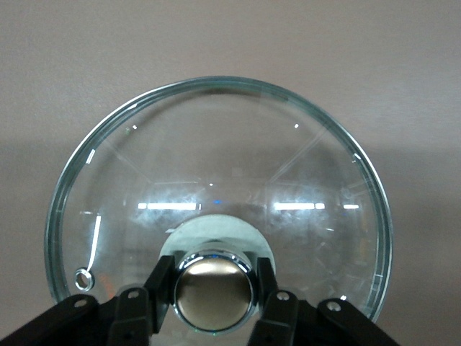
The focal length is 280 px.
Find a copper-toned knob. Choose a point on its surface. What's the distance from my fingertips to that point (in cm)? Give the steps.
Where the fingertips would meet: pixel (215, 281), depth ≈ 16.4 cm
Copper-toned knob: pixel (214, 290), depth ≈ 13.0 cm
Ahead = object depth − fingertip depth = 13.0 − 16.4 = -3.4 cm
Right of the fingertips ≈ 0.2 cm
Down from the fingertips ≈ -0.9 cm
Straight-line distance = √(ahead² + right² + down²) = √((-3.4)² + 0.2² + (-0.9)²) = 3.5 cm
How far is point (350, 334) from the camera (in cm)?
9.2
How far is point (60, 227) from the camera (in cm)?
20.2
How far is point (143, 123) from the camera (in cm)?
21.0
